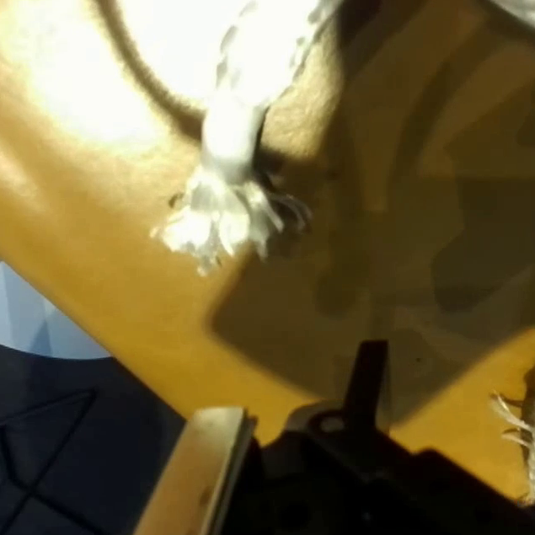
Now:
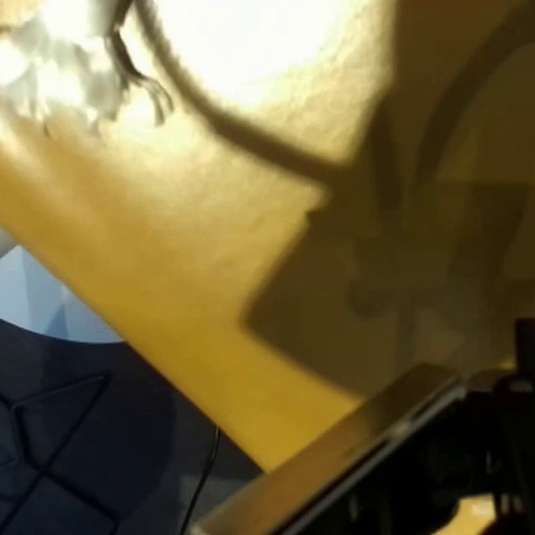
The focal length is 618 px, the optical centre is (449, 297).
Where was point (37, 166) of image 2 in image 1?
[55, 217]
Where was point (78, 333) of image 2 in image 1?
[62, 349]
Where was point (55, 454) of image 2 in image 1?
[40, 473]
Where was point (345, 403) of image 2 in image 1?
hidden
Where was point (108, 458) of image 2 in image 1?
[95, 475]
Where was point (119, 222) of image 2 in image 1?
[134, 267]
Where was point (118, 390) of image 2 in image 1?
[104, 406]
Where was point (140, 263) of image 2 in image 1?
[154, 305]
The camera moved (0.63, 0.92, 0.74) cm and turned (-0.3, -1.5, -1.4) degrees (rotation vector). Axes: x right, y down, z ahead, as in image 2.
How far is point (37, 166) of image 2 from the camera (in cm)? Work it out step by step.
Same point in image 1: (55, 217)
Lens distortion: small
Corrected for the turn = (55, 217) rotated by (0.3, 1.5, 1.4) degrees = (79, 206)
Disparity in x = 79 - 37 = 42 px
Pixels from centre = 79 - 449 = -370 px
Depth = (focal length * move right - pixels from centre * move ahead) / disparity = (618 * 0.63 - (-370) * 0.74) / 42 = (389.34 - (-273.8)) / 42 = 663.14 / 42 = 15.8 cm
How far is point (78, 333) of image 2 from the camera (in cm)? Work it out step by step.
Same point in image 1: (62, 349)
Lens distortion: small
Corrected for the turn = (62, 349) rotated by (0.3, 1.5, 1.4) degrees = (83, 336)
Disparity in x = 83 - 78 = 5 px, too small to triangulate
Estimated depth: about 123.2 cm
